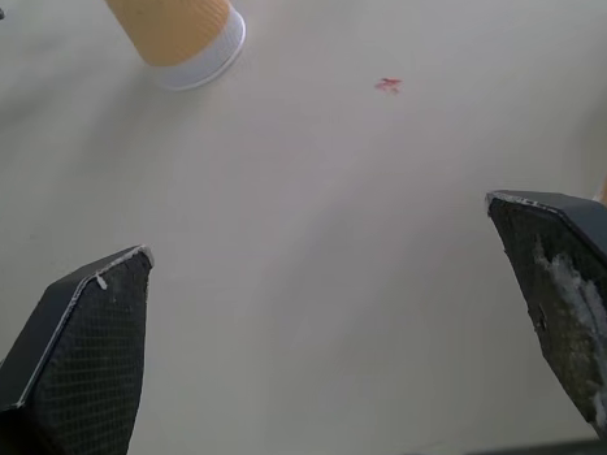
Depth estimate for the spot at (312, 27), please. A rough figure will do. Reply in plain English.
The distance from the camera to the spot at (312, 27) is 311 millimetres.

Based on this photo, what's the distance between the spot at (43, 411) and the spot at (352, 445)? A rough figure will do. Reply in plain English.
The actual distance between the spot at (43, 411) and the spot at (352, 445) is close to 144 millimetres.

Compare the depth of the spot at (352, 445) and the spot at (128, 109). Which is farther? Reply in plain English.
Of the spot at (352, 445) and the spot at (128, 109), the one with the larger depth is the spot at (128, 109).

